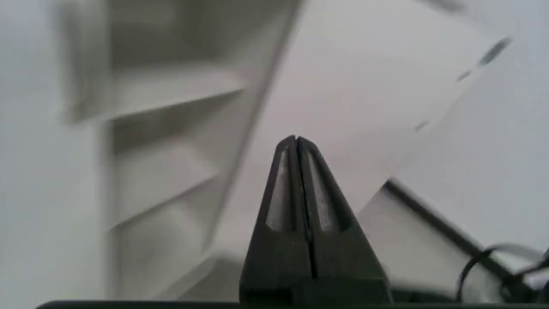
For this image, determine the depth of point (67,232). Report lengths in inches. 7.8
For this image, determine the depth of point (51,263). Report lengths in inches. 7.6
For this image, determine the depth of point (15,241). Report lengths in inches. 6.7
